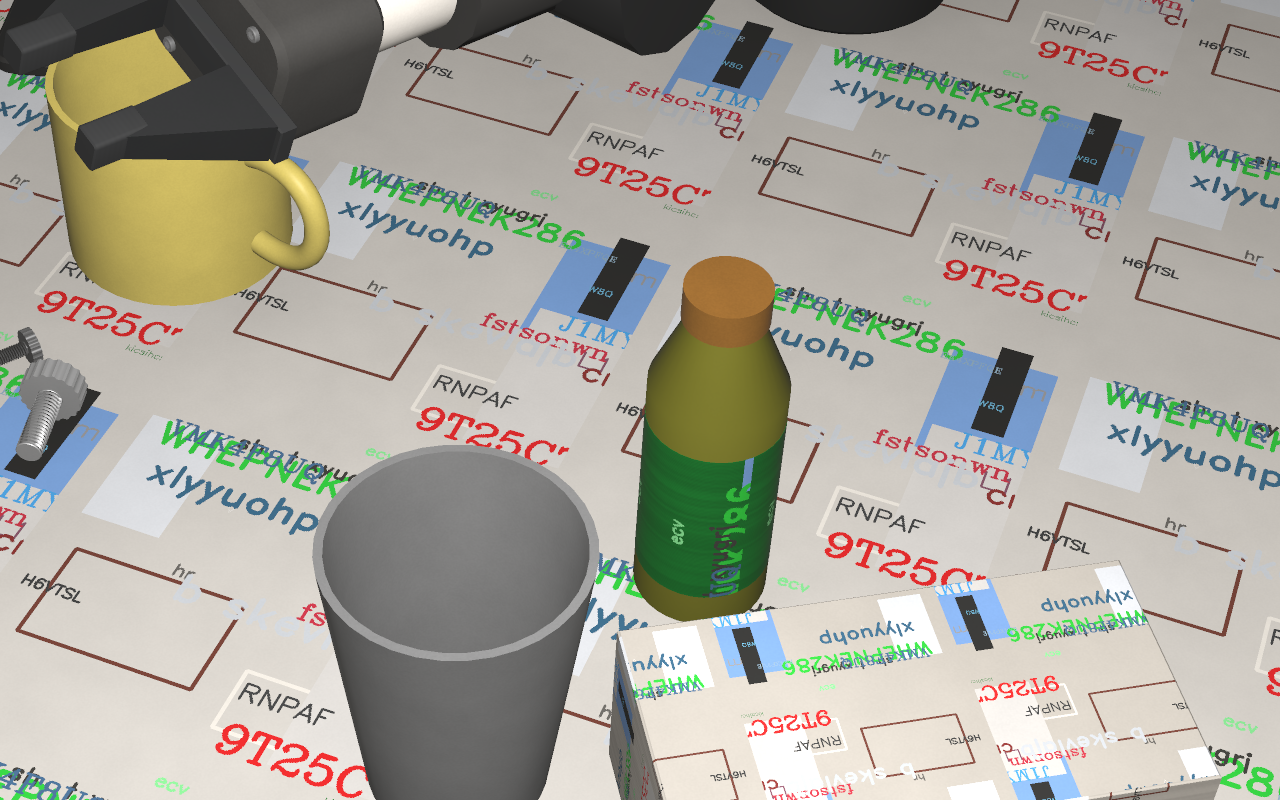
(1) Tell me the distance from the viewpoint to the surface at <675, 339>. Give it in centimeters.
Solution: 79.7 cm
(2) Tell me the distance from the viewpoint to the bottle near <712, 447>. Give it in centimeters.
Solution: 80.1 cm
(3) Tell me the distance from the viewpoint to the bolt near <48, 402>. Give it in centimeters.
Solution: 90.6 cm
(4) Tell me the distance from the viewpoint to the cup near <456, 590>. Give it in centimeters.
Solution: 80.5 cm
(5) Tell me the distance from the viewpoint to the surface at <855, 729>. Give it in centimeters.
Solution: 75.3 cm
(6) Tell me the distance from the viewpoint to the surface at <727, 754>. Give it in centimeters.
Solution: 74.4 cm
